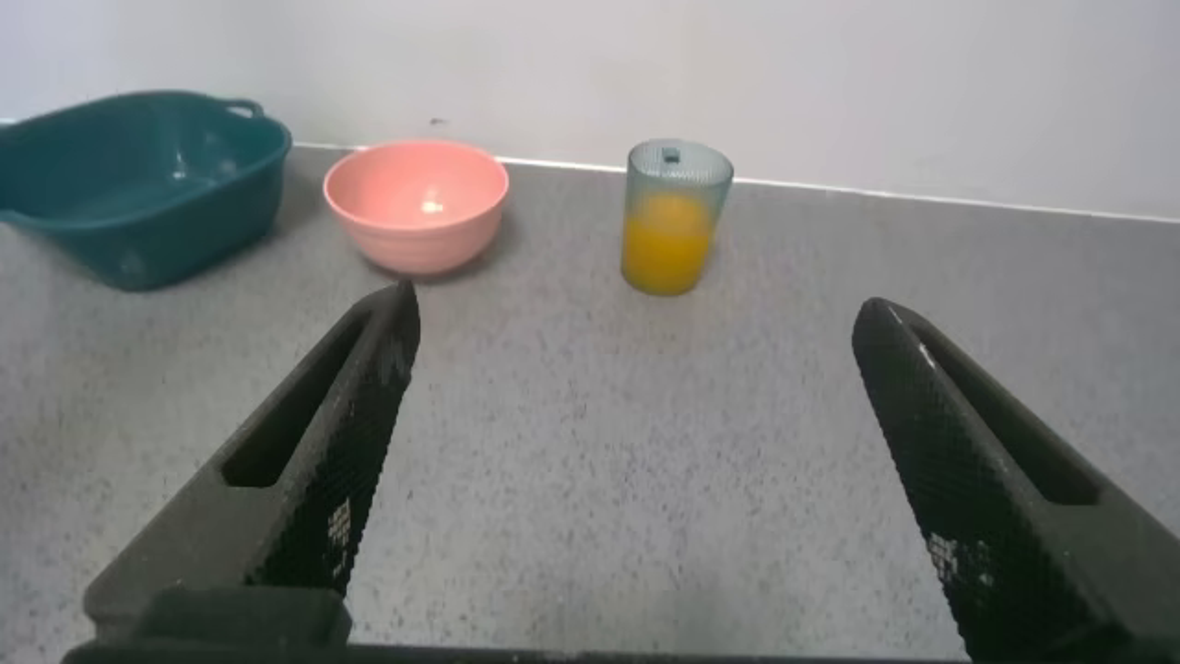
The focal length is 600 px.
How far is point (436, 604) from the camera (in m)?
0.310
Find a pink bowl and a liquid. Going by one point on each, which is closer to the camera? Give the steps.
Pink bowl: at (415, 192), depth: about 55.5 cm
Liquid: at (670, 224), depth: about 46.6 cm
Comparison: 46.6 < 55.5
Closer to the camera: liquid
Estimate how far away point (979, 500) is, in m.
0.083
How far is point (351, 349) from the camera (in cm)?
9.9
